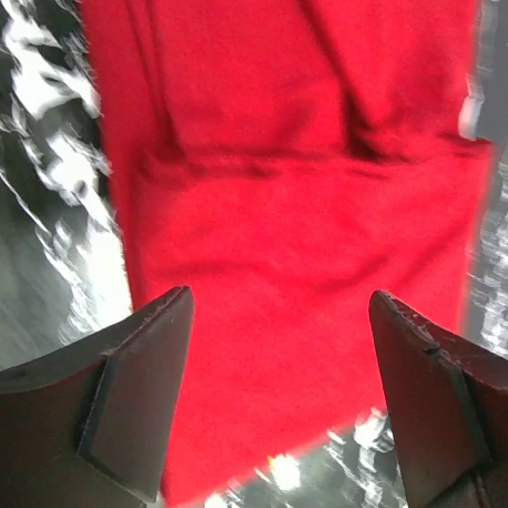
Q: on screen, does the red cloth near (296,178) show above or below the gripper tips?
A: In the photo, the red cloth near (296,178) is above the gripper tips.
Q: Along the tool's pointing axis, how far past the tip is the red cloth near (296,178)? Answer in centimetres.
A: The red cloth is 8.6 centimetres ahead.
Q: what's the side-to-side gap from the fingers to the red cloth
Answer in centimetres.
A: Best guess: 0.6 centimetres right.
